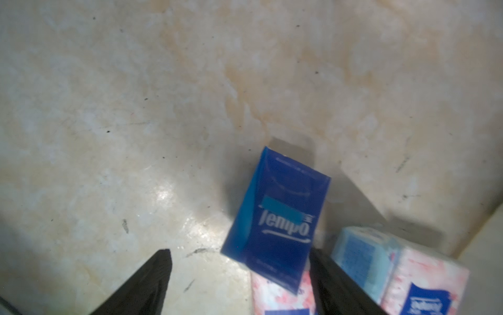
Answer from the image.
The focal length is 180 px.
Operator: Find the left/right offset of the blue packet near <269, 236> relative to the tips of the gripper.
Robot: right: 16 millimetres
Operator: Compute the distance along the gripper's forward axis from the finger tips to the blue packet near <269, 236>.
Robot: 15 millimetres
